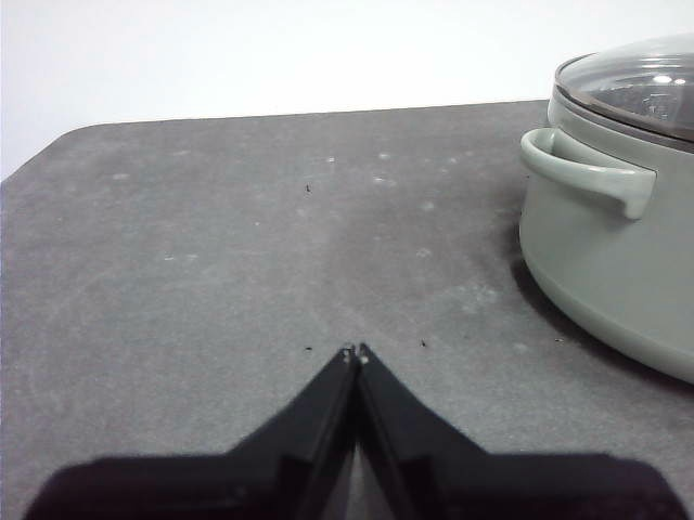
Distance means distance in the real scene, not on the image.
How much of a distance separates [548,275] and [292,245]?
0.207m

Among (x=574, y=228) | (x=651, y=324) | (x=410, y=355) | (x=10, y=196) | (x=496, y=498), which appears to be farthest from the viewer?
(x=10, y=196)

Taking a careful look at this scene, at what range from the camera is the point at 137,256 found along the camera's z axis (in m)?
0.408

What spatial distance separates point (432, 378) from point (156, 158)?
0.471 meters

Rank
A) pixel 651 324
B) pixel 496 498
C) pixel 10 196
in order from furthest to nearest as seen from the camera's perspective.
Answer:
pixel 10 196 > pixel 651 324 > pixel 496 498

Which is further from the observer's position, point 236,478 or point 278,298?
point 278,298

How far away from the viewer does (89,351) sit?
31.2cm

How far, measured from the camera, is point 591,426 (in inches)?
9.98

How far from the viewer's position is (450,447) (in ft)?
0.260

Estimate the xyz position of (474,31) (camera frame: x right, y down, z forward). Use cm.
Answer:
(17.5, -33.6, 72.5)

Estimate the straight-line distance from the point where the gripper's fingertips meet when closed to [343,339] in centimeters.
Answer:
18.4

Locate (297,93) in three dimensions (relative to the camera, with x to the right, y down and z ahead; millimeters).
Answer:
(-87, -255, 750)

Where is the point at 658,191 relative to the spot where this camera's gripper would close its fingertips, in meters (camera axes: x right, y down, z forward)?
(0.138, -0.059, 0.093)

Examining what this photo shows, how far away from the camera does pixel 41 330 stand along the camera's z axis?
1.082 ft

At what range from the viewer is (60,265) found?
39.8cm

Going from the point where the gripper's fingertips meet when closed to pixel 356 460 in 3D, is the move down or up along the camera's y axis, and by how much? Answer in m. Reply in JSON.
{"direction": "down", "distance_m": 0.071}

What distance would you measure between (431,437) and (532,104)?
758mm

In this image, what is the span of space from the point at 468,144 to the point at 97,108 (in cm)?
54.0

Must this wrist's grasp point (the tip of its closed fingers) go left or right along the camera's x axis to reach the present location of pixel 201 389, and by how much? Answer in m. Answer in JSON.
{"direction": "left", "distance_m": 0.088}

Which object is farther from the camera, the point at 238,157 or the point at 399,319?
the point at 238,157

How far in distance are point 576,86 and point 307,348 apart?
0.786ft

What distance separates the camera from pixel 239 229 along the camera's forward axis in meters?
0.445

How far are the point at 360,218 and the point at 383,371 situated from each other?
0.351m

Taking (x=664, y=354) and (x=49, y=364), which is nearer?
(x=664, y=354)

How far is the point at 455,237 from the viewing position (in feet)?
1.378

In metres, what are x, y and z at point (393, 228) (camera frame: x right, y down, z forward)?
(0.034, -0.029, 0.439)

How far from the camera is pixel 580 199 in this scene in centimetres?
26.1
